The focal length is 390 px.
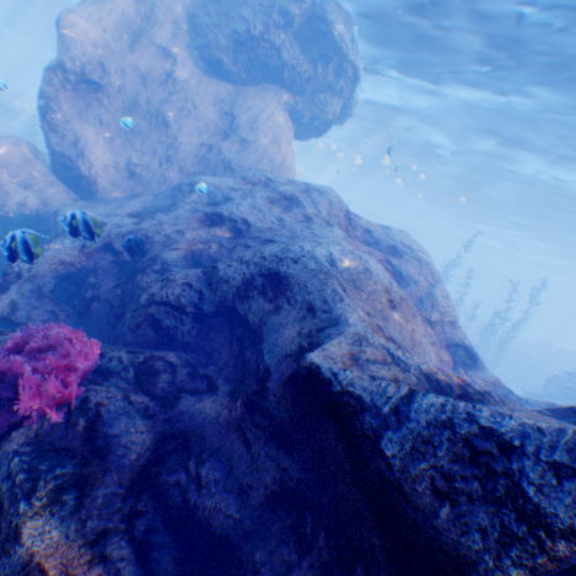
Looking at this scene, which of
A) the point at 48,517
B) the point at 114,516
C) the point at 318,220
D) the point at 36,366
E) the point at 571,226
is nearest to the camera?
the point at 48,517

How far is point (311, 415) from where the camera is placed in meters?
3.69

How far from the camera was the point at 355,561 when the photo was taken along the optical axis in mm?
3124

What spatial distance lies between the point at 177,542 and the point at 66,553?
1232 mm

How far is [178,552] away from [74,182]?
11056mm

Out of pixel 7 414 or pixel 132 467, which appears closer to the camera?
pixel 7 414

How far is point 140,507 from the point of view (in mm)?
3636

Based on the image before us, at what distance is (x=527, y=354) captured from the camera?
33.4m

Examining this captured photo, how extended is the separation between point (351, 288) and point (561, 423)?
2.67m

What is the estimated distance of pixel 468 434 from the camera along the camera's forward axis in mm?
2820

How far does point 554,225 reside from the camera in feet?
113

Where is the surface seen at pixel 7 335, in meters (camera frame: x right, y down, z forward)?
(-3.34, 0.57, 4.39)

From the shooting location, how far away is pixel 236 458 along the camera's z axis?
13.5ft

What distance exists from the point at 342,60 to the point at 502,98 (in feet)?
25.5

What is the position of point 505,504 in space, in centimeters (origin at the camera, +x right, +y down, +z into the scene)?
(124, 125, 251)

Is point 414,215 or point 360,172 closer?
point 360,172

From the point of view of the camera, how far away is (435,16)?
13.6 metres

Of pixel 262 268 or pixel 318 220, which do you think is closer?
pixel 262 268

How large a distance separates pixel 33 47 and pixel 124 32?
186 feet

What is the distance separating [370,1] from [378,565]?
54.9ft

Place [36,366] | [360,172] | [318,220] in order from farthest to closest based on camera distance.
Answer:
[360,172] > [318,220] > [36,366]

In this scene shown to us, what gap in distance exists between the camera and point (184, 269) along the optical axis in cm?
634

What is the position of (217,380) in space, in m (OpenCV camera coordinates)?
(-0.92, 1.17, 5.04)
